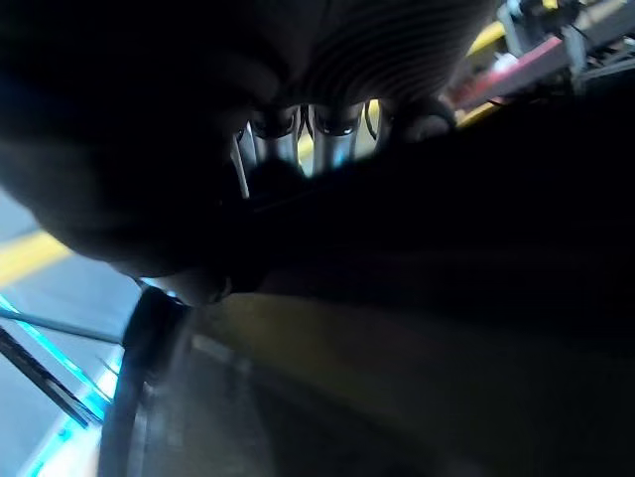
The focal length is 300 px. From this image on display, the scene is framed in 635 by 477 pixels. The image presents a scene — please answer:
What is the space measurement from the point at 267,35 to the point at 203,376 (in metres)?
0.111

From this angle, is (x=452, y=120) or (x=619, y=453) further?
(x=452, y=120)

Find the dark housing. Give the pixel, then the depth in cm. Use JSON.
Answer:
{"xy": [467, 228], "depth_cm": 7.7}

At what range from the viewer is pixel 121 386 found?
0.129 meters

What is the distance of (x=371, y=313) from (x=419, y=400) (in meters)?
0.023

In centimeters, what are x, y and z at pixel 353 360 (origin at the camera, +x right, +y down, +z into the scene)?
(1.2, 3.0, 8.1)

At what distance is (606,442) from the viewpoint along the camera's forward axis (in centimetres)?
5.3

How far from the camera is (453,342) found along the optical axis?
7.1 centimetres

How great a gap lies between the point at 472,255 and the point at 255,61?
65mm

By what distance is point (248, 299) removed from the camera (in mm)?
103

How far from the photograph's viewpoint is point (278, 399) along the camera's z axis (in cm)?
8.9

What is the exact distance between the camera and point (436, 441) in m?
0.065

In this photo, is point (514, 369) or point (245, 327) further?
point (245, 327)

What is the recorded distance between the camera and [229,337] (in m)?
0.106

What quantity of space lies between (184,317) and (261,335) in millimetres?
42

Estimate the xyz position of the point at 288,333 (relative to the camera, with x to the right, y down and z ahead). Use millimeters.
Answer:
(-6, 26, 93)

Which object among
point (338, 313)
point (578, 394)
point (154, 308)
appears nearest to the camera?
point (578, 394)

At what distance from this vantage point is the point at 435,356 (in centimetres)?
7.2
